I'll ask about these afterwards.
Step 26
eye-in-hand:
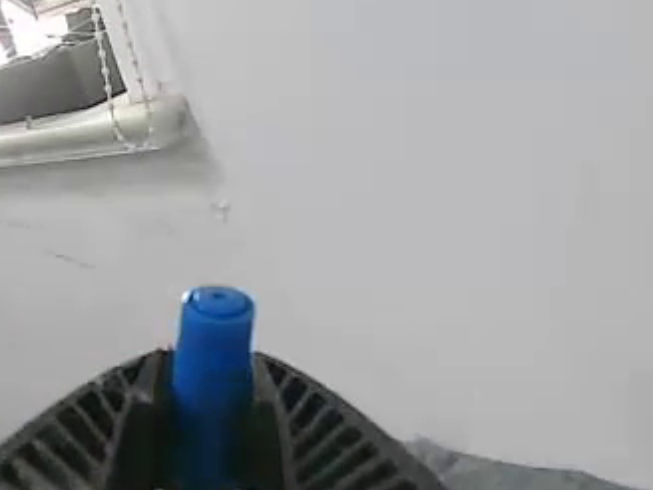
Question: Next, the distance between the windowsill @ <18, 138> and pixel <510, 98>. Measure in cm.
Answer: About 51.7cm

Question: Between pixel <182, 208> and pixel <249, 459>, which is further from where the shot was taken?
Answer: Pixel <182, 208>

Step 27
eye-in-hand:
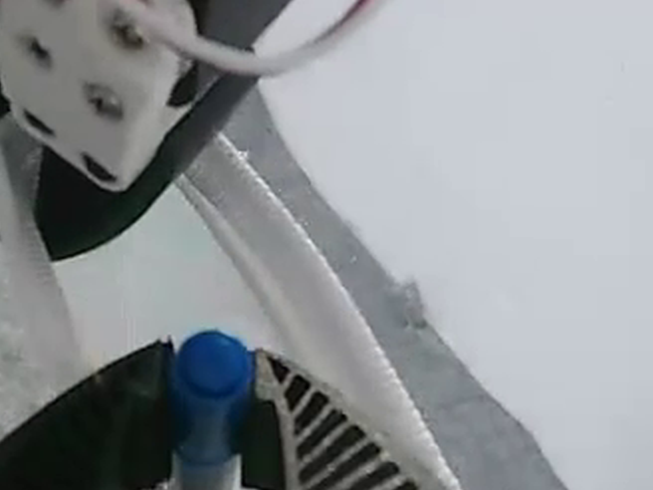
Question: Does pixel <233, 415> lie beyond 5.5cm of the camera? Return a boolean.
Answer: True

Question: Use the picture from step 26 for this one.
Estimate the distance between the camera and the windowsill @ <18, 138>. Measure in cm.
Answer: About 85.2cm

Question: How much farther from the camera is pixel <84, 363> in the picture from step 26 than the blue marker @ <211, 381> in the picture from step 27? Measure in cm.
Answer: 88.3cm

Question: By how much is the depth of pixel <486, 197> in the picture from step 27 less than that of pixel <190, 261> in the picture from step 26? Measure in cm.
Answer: 26.2cm

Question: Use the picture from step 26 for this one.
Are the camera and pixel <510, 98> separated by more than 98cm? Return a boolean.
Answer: False

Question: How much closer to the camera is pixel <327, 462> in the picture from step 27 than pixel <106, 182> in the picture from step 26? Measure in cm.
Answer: 72.2cm

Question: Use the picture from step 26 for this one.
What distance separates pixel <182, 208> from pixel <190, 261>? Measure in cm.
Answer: About 5.5cm

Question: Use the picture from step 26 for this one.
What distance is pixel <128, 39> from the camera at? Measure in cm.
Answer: About 72.2cm

